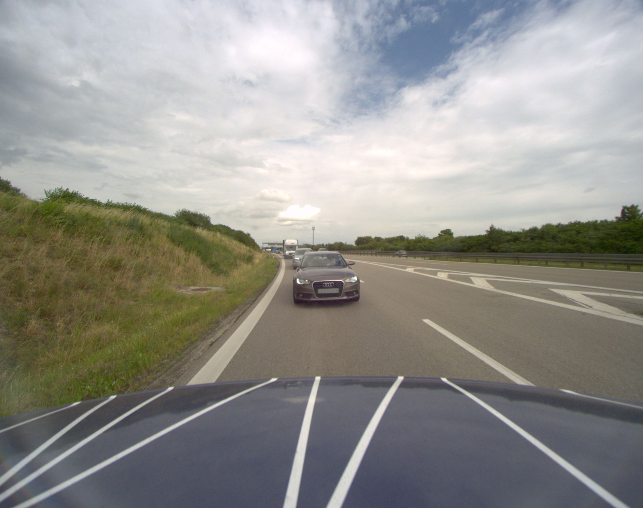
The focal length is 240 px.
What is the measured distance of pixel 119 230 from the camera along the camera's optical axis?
41.5 ft

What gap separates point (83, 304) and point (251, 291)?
4.79 meters

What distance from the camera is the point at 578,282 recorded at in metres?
10.1

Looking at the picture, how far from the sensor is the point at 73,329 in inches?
222

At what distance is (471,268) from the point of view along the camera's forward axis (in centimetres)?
1749

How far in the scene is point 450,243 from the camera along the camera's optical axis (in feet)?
173

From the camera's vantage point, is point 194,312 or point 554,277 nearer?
point 194,312

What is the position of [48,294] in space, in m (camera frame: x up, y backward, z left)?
(-1.00, -6.01, 6.82)

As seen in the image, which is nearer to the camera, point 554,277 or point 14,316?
point 14,316

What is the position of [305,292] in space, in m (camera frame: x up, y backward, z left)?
(-0.97, -6.24, 0.43)

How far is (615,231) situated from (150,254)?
46335 mm

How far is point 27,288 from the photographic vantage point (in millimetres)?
5882

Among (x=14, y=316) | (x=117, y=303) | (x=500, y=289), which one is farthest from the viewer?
(x=500, y=289)

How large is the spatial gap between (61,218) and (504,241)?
52.8m

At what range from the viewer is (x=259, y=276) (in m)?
14.1

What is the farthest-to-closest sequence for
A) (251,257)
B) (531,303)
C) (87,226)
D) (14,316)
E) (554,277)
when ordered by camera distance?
(251,257) → (554,277) → (87,226) → (531,303) → (14,316)

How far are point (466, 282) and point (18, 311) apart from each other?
14.1 m

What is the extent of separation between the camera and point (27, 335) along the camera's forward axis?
15.7ft

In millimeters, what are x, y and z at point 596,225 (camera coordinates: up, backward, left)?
(3683, -32472, -35874)

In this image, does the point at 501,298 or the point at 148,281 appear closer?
the point at 501,298

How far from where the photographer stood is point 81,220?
1062cm

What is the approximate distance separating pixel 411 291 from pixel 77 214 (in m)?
15.4

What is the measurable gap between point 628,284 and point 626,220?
33716mm
